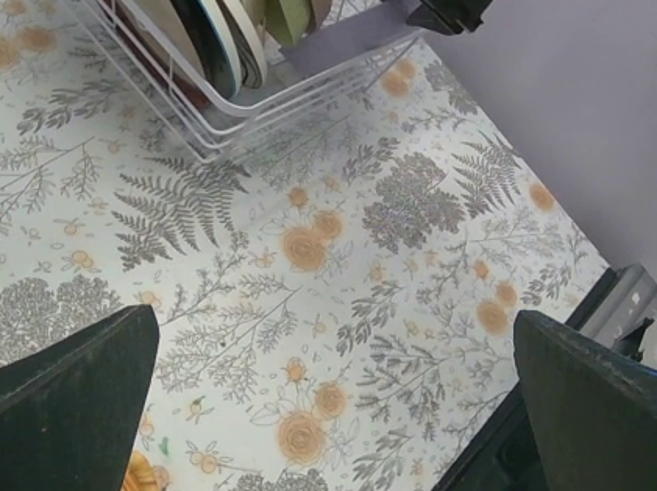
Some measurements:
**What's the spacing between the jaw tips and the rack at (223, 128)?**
The rack at (223, 128) lies roughly 395 mm from the fingertips.

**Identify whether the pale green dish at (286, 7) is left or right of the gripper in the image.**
Compared with the jaws, the pale green dish at (286, 7) is off to the left.

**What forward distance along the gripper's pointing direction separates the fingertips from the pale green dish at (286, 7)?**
The approach depth from the fingertips to the pale green dish at (286, 7) is about 384 mm.

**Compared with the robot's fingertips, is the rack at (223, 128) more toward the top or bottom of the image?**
The rack at (223, 128) is nearer the top of the image than the robot's fingertips.

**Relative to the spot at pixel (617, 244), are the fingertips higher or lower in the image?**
The fingertips are lower in the image.

